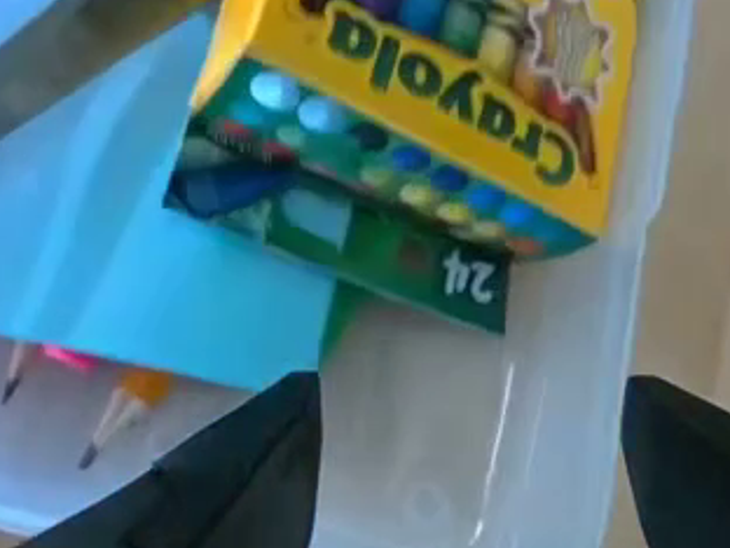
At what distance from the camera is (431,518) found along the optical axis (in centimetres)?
14.8

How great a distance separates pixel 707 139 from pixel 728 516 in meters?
0.139

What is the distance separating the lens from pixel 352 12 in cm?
10.5

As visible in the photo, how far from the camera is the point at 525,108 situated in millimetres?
115

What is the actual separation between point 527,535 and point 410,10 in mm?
101

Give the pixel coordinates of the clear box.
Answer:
(565, 448)

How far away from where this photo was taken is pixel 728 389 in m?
0.171

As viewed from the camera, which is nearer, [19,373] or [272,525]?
[272,525]

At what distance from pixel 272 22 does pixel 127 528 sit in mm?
65

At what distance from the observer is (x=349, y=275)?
0.415 ft

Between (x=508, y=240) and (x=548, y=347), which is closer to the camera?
(x=508, y=240)

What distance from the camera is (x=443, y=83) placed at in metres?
0.110

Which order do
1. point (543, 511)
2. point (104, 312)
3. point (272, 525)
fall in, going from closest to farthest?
point (272, 525), point (104, 312), point (543, 511)

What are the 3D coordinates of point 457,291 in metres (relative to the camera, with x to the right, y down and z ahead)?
(0.017, 0.003, 0.134)

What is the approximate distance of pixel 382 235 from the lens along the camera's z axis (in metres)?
0.129

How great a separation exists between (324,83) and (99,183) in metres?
0.045

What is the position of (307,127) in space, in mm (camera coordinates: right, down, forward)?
(-8, -21, 110)

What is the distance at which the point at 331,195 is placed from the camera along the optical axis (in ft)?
0.408
